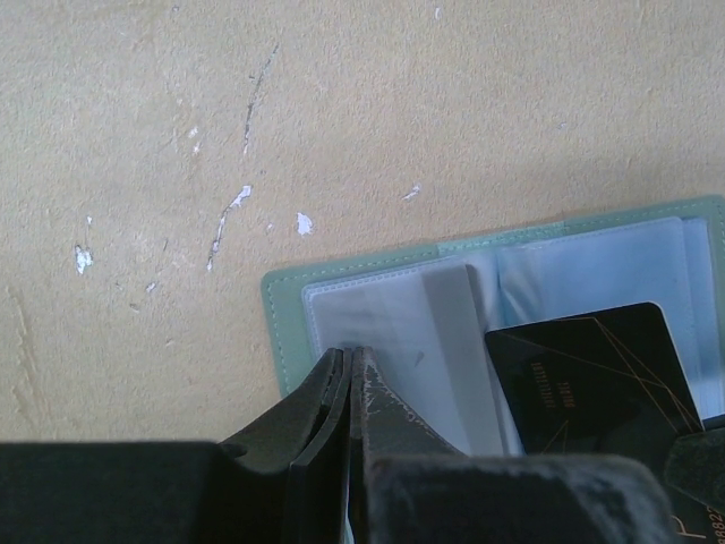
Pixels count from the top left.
> Could you estimate how much farther the card holder at [570, 266] is from the camera than the black credit card at [593, 380]?
2.3 cm.
> is the camera less than 35 cm away from the spot at pixel [492, 35]
Yes.
> Distance of the spot at pixel [438, 397] from camera < 20 cm?
Yes.
> What's the camera depth reading for the spot at pixel [207, 128]?
15.6 cm.
> Between the spot at pixel [207, 128] and the black credit card at [593, 380], how far is it?
13.9 cm.
> Depth of the spot at pixel [324, 308] from the viewer?
15.6 cm.
> What's the range from the camera to the spot at pixel [688, 73]?
16.2 cm.
> Estimate the true distance between the card holder at [570, 266] and the spot at pixel [324, 308].
8.1 cm.
